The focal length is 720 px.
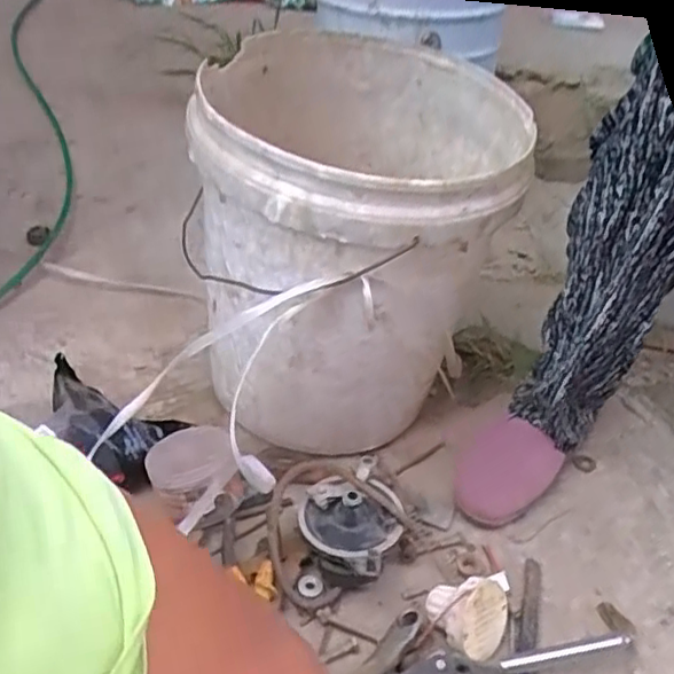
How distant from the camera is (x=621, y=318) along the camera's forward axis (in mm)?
667

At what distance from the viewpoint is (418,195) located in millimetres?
575

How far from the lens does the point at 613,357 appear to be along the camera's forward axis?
2.355 ft

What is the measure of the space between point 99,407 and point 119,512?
0.56 m

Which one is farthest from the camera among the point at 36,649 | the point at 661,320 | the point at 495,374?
the point at 661,320

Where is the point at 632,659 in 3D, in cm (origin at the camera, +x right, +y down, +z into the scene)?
(26.8, 29.3, 65.3)

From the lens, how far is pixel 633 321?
2.230ft

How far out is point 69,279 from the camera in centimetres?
90.0

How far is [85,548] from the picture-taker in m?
0.20

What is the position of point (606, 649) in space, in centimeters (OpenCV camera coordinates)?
(24.3, 28.1, 64.9)

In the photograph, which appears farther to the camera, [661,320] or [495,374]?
[661,320]

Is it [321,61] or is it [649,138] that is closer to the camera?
[649,138]

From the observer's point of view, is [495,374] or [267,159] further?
[495,374]

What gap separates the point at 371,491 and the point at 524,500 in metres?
0.17

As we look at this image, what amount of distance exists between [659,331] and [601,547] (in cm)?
43.7

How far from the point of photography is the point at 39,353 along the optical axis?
834mm

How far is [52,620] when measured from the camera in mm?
188

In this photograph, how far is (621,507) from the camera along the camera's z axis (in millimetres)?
791

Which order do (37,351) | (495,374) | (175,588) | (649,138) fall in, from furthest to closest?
1. (495,374)
2. (37,351)
3. (649,138)
4. (175,588)

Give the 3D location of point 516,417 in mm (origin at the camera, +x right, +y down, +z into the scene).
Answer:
(201, 90, 806)

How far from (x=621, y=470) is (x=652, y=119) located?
1.394ft

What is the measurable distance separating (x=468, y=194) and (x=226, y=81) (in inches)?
12.12

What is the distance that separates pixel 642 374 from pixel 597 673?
1.585 ft
